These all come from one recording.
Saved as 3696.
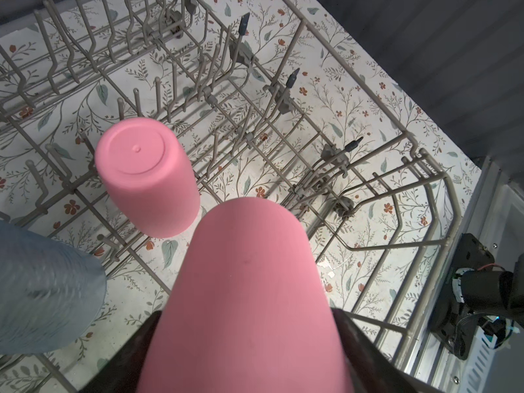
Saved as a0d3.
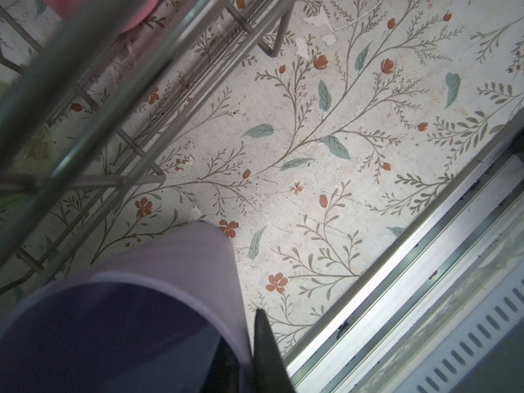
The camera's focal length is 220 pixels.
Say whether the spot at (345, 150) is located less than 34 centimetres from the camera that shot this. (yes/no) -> yes
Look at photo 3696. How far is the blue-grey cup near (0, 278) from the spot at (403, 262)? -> The spot at (403, 262) lies at a distance from the blue-grey cup near (0, 278) of about 47.3 centimetres.
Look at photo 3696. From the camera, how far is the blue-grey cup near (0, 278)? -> The z-distance from the camera to the blue-grey cup near (0, 278) is 11.1 centimetres.
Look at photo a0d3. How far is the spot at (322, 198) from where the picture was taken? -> The range from the camera to the spot at (322, 198) is 19.7 centimetres.
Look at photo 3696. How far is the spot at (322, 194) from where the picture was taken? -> The distance between the camera and the spot at (322, 194) comes out to 33.6 centimetres.
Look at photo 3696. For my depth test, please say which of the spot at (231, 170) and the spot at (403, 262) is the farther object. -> Measured from the camera, the farther of the spot at (231, 170) and the spot at (403, 262) is the spot at (403, 262).
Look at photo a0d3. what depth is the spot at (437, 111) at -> The spot at (437, 111) appears at a camera distance of 20.1 centimetres.
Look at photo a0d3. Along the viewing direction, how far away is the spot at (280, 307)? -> Relative to the camera, the spot at (280, 307) sits at a depth of 20.1 centimetres.
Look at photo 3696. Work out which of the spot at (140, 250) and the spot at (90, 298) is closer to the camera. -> Depth-wise, of the spot at (140, 250) and the spot at (90, 298), the nearer is the spot at (90, 298).
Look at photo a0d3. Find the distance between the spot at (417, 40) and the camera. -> The camera sees the spot at (417, 40) at a depth of 19.5 centimetres.
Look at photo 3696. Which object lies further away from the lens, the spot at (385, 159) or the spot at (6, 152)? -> Between the spot at (385, 159) and the spot at (6, 152), the greater distance from the camera belongs to the spot at (385, 159).
